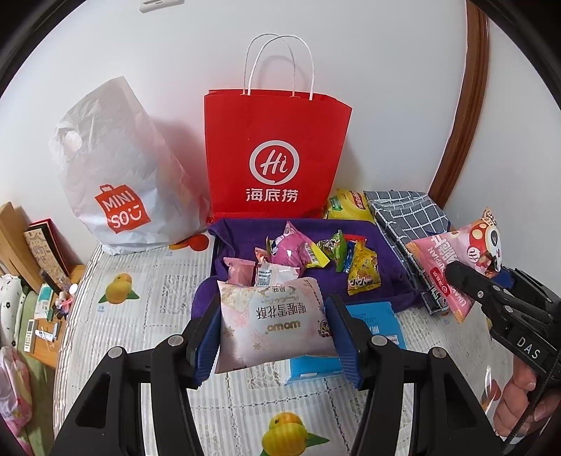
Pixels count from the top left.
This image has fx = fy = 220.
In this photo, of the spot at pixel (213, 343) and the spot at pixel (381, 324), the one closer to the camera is the spot at pixel (213, 343).
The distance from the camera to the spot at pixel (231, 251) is 0.37 meters.
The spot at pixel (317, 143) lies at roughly 0.33 meters from the camera.
